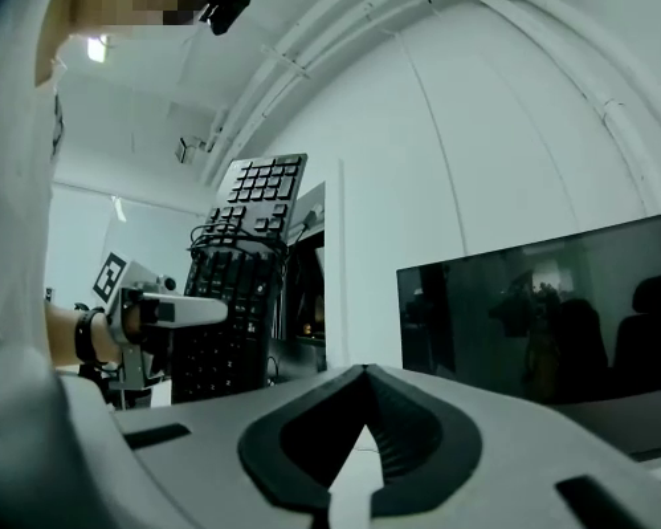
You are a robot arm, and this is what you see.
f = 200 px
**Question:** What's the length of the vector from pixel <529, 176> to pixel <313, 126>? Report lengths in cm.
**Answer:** approximately 133.8 centimeters

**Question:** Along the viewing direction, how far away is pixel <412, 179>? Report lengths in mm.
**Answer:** approximately 622 millimeters

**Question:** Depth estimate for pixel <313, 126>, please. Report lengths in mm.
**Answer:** approximately 1255 millimeters

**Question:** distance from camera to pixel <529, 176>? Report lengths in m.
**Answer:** approximately 0.343 meters

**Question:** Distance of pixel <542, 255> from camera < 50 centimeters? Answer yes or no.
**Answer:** yes

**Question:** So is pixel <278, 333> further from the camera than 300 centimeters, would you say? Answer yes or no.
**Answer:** no

